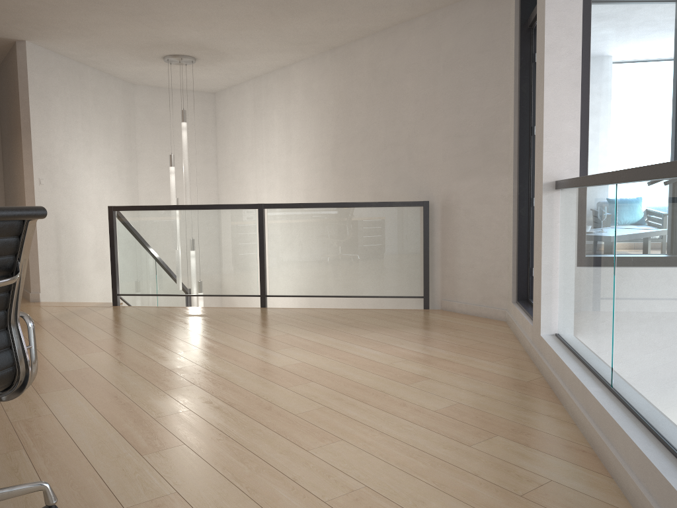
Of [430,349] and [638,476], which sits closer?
[638,476]

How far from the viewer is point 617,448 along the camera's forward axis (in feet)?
6.79

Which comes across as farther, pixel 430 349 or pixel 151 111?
pixel 151 111

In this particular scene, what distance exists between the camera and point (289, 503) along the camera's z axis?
194 centimetres

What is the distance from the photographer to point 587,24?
3.30 metres

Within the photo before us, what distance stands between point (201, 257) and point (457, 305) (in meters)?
2.49

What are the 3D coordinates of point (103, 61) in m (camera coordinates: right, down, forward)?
(-2.77, -2.26, 6.91)

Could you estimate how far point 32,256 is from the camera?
20.3ft

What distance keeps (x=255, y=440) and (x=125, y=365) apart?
1559 mm

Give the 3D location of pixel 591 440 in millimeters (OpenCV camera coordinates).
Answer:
(1013, 748, 2350)

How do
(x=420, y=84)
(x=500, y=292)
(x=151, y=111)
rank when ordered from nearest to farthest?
(x=500, y=292) < (x=420, y=84) < (x=151, y=111)

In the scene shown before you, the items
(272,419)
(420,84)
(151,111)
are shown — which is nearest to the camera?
(272,419)

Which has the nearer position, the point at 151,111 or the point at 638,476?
the point at 638,476

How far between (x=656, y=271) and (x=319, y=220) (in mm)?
3809

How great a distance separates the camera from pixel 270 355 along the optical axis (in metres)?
3.86

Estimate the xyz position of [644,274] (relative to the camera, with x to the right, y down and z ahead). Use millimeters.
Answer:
(1076, 73, 2059)

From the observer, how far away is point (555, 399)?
115 inches

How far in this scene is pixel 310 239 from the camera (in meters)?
5.56

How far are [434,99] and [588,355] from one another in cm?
319

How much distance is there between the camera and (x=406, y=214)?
5.41 metres

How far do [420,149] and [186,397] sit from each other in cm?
339

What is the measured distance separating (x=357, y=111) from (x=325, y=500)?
192 inches

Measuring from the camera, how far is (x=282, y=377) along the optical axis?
3364mm
